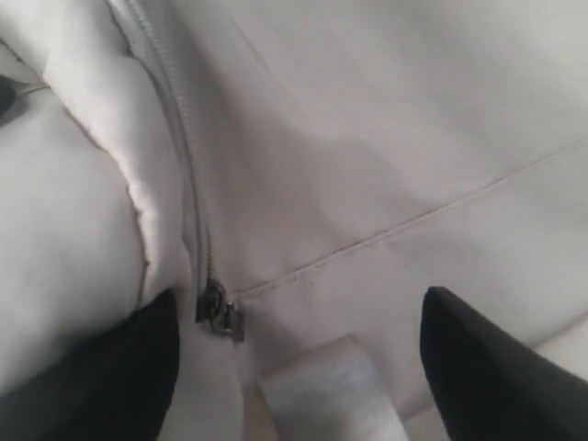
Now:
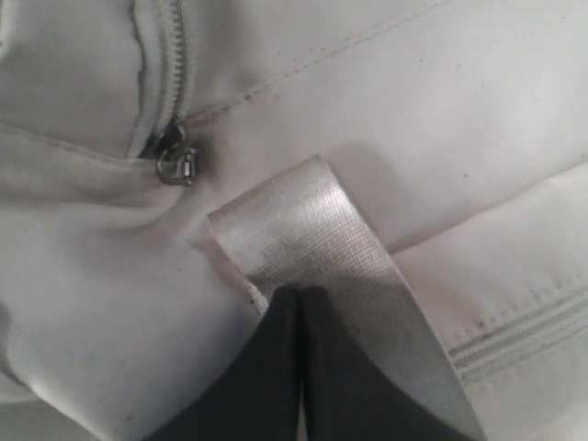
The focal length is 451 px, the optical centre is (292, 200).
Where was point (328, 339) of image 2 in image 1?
on the gripper
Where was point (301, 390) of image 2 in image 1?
on the gripper
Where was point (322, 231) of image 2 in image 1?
out of view
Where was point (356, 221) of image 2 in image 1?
out of view
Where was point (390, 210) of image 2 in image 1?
out of view
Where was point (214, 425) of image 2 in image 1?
on the gripper
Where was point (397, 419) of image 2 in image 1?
on the gripper
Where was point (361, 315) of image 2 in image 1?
out of view
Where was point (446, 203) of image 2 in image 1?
out of view
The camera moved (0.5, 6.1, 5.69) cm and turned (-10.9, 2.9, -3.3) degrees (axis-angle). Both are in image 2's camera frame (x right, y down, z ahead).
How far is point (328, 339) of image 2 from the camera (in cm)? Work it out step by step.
In image 1: it moves with the camera, so can't triangulate
Estimated depth ~ 8.8 cm
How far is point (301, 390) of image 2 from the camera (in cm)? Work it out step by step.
In image 1: it moves with the camera, so can't triangulate
Estimated depth ~ 9.7 cm
